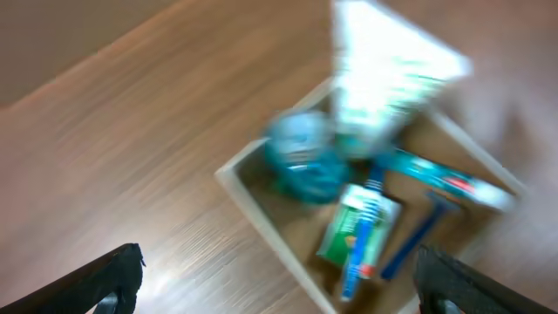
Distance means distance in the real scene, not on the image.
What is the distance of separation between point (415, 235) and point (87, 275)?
32.4 cm

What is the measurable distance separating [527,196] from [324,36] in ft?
1.053

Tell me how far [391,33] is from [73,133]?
44.5 centimetres

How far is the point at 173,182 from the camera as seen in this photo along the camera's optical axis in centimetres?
37.0

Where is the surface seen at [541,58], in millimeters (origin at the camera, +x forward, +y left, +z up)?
(359, -336, 127)

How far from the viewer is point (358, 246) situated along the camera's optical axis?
292 millimetres

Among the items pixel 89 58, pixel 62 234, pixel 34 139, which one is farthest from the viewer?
pixel 89 58

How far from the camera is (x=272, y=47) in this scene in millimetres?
413

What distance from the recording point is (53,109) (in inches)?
16.84

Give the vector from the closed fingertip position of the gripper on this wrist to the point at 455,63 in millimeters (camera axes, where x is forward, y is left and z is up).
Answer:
(54, -95, 84)

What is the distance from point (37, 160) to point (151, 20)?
0.272 metres

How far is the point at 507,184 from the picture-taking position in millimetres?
238

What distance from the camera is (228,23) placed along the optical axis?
1.428ft

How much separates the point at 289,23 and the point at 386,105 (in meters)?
0.282

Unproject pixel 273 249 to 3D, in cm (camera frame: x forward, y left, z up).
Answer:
(33.1, 0.7, -10.7)

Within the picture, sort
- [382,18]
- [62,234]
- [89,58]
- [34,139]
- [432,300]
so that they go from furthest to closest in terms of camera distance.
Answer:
[89,58] > [34,139] > [62,234] > [382,18] > [432,300]

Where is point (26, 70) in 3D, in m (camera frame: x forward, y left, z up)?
(0.407, 0.367, 0.127)

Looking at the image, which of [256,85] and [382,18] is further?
[256,85]

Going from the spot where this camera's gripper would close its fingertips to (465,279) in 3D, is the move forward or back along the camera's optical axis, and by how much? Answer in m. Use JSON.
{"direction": "back", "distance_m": 0.026}

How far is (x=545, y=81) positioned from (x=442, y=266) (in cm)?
41.5

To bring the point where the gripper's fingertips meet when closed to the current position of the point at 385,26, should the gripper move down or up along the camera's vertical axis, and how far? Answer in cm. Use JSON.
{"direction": "up", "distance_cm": 10.8}

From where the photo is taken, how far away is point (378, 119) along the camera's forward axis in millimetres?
219

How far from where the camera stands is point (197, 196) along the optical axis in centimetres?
36.1

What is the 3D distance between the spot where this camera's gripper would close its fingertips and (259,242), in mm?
250

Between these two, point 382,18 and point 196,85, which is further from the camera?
point 196,85

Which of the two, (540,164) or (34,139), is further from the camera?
(34,139)

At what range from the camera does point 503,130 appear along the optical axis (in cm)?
34.0
